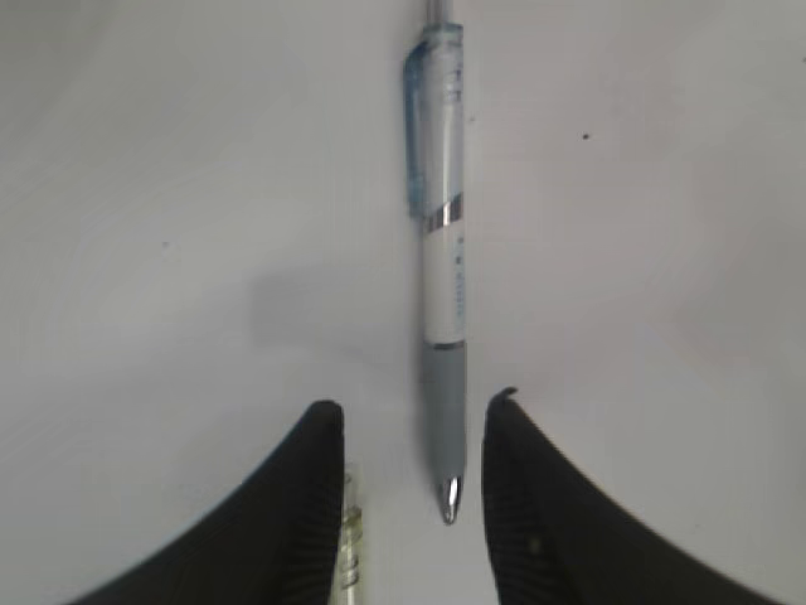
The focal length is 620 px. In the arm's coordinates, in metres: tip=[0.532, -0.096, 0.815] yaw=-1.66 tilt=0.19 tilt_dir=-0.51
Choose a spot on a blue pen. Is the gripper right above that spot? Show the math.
Blue pen: at (443, 290)
Where the gripper would land: (396, 354)
Offset right in the picture ≈ 0.012 m
Offset up in the picture ≈ 0.020 m
Picture right, in the arm's axes = (cos(yaw), sin(yaw)) = (cos(-1.66), sin(-1.66)) = (-0.089, -0.996)
Picture up, in the arm's axes = (-sin(yaw), cos(yaw)) = (0.996, -0.089)
Move = offset right · picture right + offset up · picture up = 0.012 · (-0.089, -0.996) + 0.020 · (0.996, -0.089) = (0.019, -0.014) m
New position = tip + move = (0.532, -0.096) + (0.019, -0.014) = (0.551, -0.110) m
Length of the move = √(0.019² + (-0.014)²) = 0.024 m
Lined up (within 0.02 m)? 0.024 ≥ 0.02, so no
